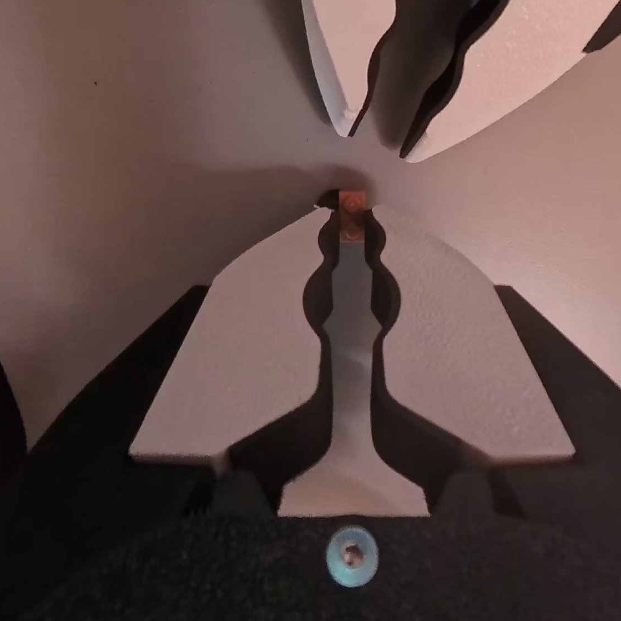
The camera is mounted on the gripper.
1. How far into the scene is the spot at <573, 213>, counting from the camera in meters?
0.144
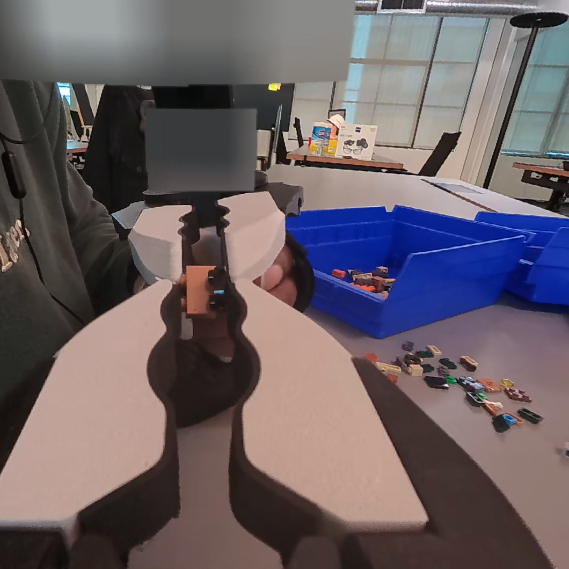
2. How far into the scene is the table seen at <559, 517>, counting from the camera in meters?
0.295
